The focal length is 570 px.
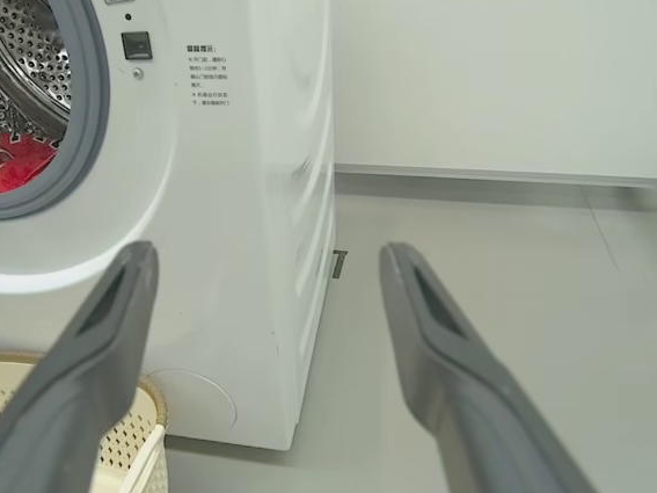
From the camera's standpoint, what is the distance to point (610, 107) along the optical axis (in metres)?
0.86

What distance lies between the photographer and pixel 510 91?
865mm

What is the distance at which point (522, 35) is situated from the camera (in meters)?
0.82

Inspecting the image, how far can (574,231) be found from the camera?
2.864 ft

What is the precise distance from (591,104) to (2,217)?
78.4cm

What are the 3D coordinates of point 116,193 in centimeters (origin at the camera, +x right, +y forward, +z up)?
(-17.4, 45.2, 4.4)

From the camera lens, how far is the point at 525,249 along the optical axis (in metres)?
0.85

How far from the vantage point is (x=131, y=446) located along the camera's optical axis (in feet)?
1.63

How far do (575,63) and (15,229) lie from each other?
749mm

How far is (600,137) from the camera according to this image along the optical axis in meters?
0.89

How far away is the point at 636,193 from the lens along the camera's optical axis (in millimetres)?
931

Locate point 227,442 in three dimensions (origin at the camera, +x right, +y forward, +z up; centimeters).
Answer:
(-11.0, 61.1, -21.4)

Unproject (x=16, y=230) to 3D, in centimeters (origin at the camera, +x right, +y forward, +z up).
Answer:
(-28.7, 49.2, 1.5)

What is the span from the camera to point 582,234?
2.813 ft
